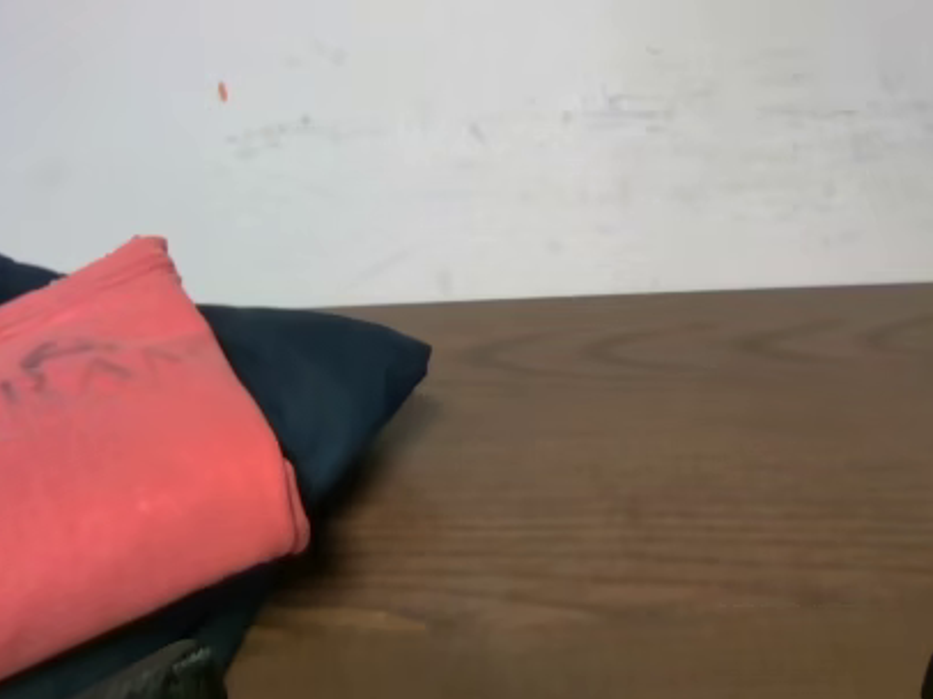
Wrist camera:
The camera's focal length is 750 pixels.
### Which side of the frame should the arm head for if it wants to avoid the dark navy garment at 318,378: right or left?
right

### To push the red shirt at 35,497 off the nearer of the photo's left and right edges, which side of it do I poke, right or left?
right

